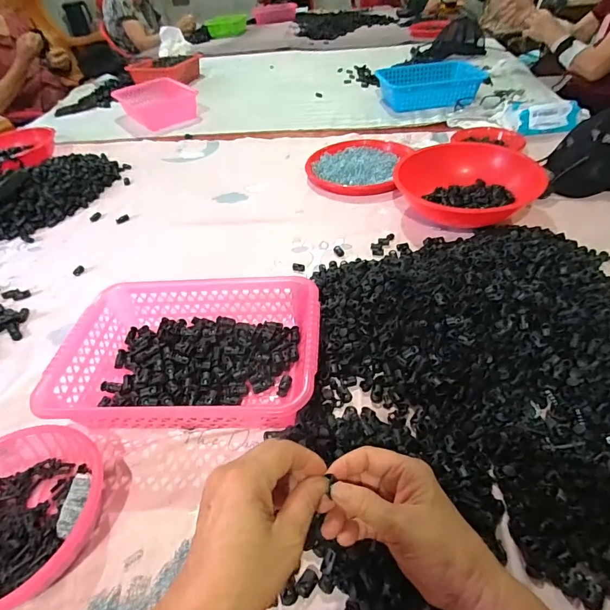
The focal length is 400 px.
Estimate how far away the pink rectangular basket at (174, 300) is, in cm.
51.2
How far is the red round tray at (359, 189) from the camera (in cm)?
93.6
